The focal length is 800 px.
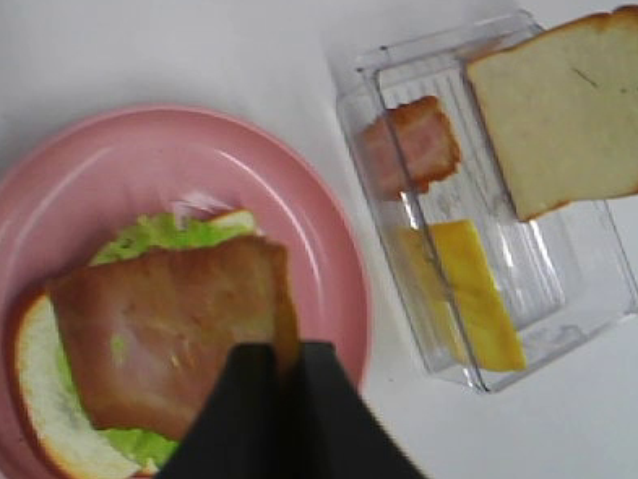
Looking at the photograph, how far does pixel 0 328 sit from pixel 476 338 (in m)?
0.23

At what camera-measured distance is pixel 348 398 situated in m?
0.10

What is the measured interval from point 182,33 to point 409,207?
6.08 inches

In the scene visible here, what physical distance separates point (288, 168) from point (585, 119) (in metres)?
0.17

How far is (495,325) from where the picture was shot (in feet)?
1.34

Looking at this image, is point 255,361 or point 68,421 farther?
point 68,421

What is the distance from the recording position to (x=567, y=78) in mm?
451

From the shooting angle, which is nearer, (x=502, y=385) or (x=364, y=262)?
(x=502, y=385)

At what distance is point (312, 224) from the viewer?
1.416 feet

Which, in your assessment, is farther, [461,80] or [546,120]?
[461,80]

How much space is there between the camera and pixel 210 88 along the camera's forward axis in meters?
0.43

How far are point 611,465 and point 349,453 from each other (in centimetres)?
50.2

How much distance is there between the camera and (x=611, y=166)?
1.474 ft

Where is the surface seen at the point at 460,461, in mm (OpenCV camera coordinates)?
(82, 129, 483)

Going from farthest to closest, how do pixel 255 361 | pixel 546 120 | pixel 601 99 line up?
pixel 546 120 → pixel 601 99 → pixel 255 361

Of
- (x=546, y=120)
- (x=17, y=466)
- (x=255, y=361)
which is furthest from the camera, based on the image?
(x=546, y=120)

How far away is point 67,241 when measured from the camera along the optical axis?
379 millimetres

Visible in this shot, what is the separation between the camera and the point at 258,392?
0.330 feet

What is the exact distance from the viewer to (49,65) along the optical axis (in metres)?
0.39

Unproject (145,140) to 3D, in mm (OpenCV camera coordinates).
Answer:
(-87, -50, 395)

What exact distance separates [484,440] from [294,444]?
0.42 metres

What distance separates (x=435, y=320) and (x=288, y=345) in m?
0.35

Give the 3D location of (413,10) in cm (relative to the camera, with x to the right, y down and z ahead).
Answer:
(6.0, -14.5, 50.5)
